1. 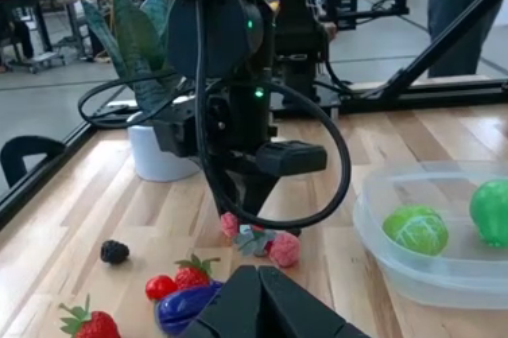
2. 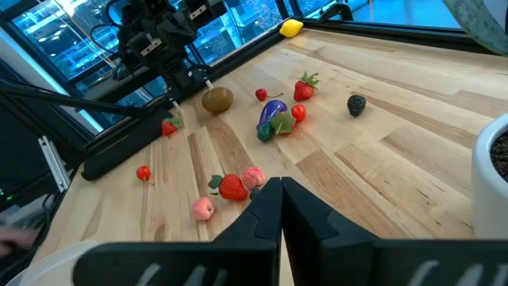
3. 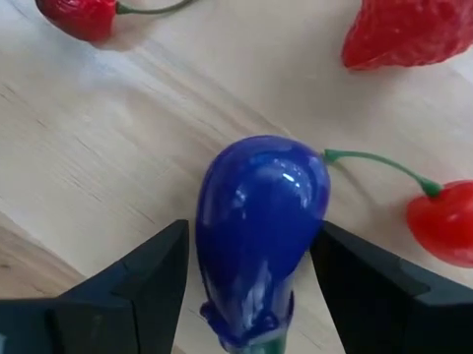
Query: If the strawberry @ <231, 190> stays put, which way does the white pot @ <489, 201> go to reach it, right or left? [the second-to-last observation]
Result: left
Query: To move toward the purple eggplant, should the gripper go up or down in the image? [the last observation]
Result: up
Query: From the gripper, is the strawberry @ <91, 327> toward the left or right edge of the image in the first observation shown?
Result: left
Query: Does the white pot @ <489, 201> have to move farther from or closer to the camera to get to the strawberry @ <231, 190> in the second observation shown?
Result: farther
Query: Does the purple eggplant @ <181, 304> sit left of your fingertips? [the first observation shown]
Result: Yes
